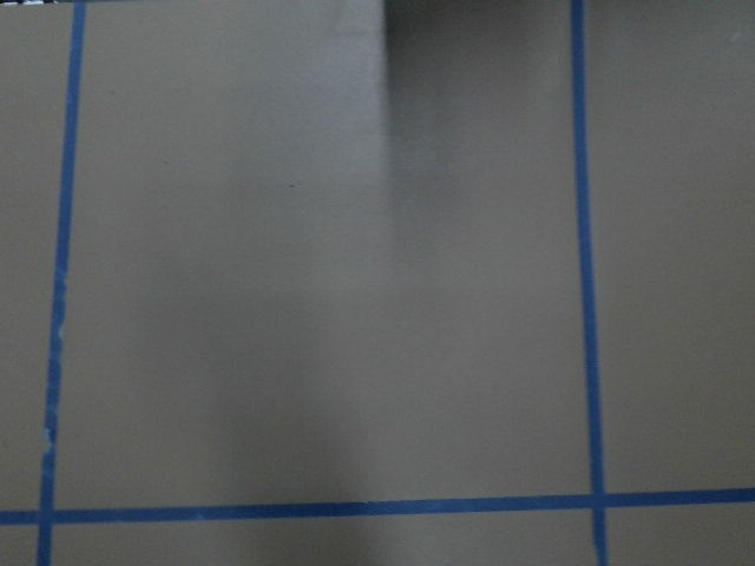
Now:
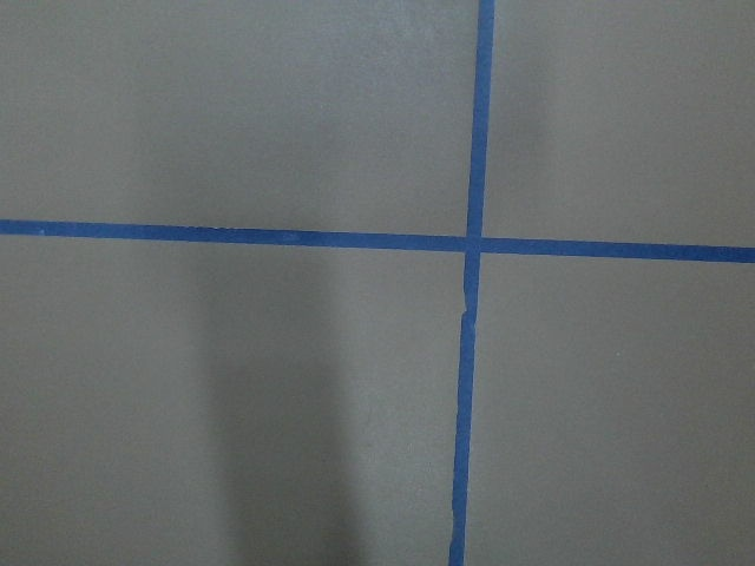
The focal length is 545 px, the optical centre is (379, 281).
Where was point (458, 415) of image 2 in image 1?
out of view
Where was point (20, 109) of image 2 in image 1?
[171, 399]
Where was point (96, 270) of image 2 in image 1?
[240, 546]
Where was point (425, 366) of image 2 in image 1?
out of view
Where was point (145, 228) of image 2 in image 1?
[287, 502]
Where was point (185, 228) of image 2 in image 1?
[324, 499]
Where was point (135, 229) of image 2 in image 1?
[277, 504]
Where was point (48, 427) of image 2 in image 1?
out of view
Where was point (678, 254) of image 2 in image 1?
out of view
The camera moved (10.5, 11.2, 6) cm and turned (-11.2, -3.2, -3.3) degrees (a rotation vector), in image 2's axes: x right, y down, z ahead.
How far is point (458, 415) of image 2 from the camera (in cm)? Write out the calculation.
Match in image 1: out of view, so can't triangulate
Depth ≈ 36.7 cm
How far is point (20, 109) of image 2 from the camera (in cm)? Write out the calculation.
Match in image 1: (171, 399)
Lens distortion: small
Without the rotation = (171, 399) rotated by (11.2, 3.2, 3.3) degrees = (206, 279)
Parallax in x = 206 - 20 = 186 px
Pixels from centre = 206 - 379 = -173 px
Depth = (focal length * move right - pixels from centre * move ahead) / parallax = (545 * 10.5 - (-173) * 6) / 186 = (5722.5 - (-1038)) / 186 = 6760.5 / 186 = 36.3 cm
